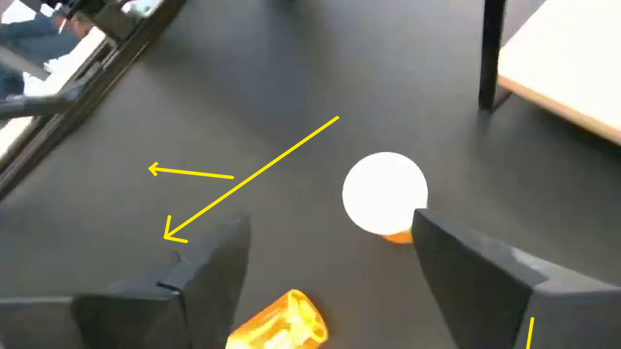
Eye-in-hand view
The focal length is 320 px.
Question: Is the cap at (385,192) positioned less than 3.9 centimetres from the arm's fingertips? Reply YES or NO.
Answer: NO

